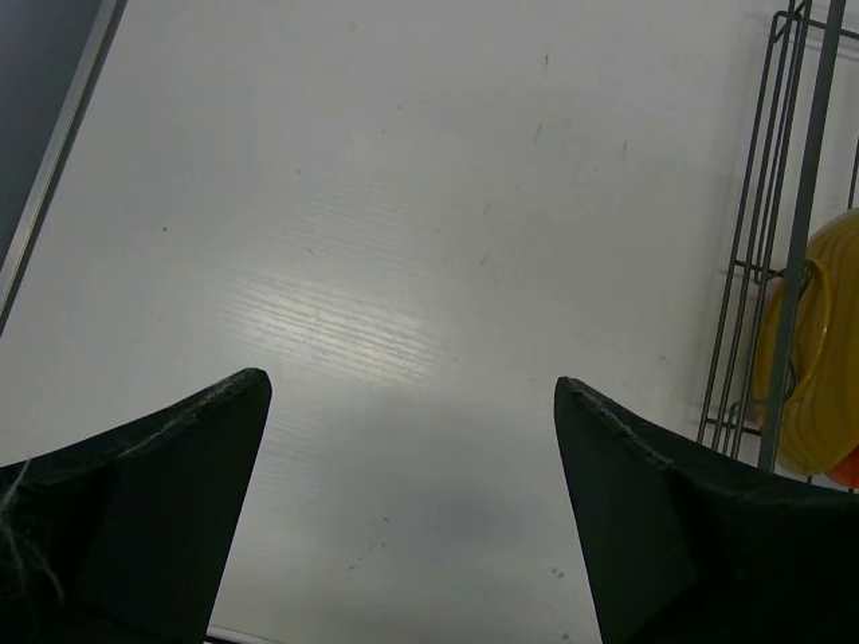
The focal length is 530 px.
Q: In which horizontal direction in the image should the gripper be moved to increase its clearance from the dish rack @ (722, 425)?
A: left
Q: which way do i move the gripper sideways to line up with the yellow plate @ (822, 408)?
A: right
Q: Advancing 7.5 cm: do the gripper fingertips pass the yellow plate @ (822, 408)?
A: yes
